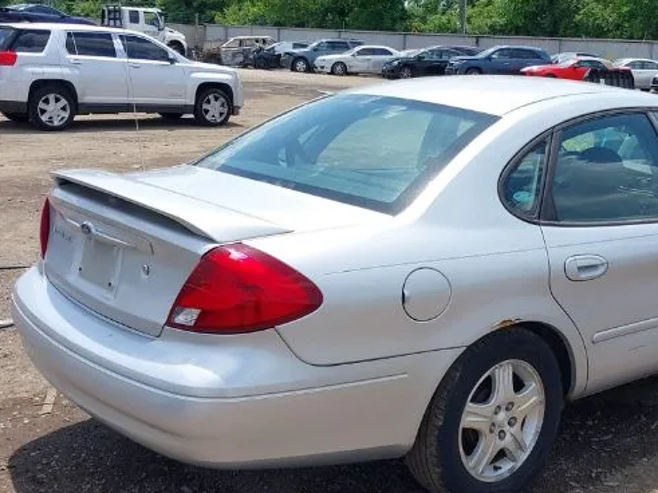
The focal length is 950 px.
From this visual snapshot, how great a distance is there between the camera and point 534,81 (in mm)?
4502

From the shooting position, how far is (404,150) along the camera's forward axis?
378cm

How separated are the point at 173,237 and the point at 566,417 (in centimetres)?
224

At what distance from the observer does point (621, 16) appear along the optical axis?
218 ft

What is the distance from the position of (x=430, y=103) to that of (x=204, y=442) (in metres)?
1.81

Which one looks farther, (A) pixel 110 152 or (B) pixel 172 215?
(A) pixel 110 152

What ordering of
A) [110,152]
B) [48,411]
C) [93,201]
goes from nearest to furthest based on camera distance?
[93,201] → [48,411] → [110,152]

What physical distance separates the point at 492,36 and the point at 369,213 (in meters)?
55.4

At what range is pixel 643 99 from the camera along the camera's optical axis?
4.34m

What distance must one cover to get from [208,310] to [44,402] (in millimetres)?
1866

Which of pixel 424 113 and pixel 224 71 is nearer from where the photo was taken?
pixel 424 113

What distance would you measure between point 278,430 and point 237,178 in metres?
1.24

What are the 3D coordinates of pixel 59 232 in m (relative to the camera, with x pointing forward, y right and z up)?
(3.92, -1.07, 0.05)

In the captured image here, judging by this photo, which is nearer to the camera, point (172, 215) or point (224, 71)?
point (172, 215)

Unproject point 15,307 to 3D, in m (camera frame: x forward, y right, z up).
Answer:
(3.97, -1.25, -0.25)

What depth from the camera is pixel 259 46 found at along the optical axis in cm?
4919

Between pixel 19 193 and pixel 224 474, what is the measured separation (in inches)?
271

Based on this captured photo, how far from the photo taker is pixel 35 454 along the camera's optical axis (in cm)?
407

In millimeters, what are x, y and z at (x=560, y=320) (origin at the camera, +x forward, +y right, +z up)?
(3592, 891, -286)

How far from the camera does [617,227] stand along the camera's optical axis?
388 centimetres

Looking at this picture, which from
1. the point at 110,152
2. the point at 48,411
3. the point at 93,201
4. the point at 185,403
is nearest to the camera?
the point at 185,403

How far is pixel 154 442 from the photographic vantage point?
315cm

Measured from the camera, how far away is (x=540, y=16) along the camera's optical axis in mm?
68262
